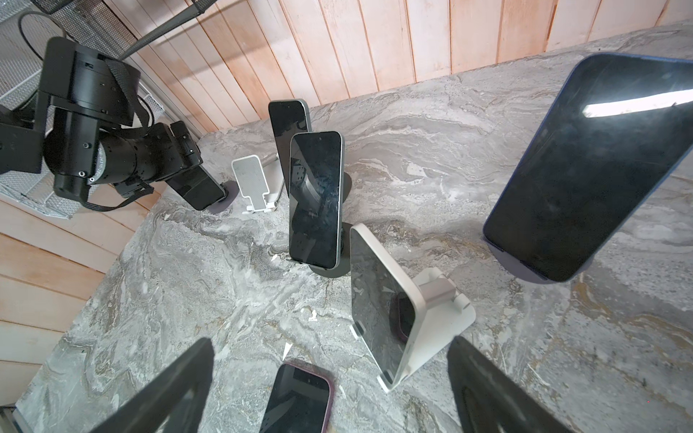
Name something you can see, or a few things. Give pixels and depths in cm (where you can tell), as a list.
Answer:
- dark slab (195, 185): 46.7 cm
- white stand (442, 300)
- white phone (378, 311): 18.1 cm

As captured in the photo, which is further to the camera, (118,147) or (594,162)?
(118,147)

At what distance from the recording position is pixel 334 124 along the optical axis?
0.520m

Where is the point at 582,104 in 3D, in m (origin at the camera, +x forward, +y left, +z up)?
(0.166, -0.173, 0.068)

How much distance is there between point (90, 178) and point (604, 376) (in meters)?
0.487

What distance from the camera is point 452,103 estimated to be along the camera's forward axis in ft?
1.347

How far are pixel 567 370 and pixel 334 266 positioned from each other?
21.4cm

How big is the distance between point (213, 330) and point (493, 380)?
1.263 ft

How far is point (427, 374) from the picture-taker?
0.232 meters

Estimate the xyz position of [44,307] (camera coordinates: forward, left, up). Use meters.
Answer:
(0.549, 0.647, -0.206)

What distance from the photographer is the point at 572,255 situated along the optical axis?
184 mm

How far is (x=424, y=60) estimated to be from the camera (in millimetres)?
459

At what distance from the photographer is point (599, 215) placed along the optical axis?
16.9cm

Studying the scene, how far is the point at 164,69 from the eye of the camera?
66.2cm

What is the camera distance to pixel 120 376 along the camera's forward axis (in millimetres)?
388

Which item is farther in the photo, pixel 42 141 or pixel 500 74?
pixel 500 74

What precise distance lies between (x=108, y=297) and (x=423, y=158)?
26.99 inches

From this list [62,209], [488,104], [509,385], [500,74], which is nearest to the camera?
[509,385]
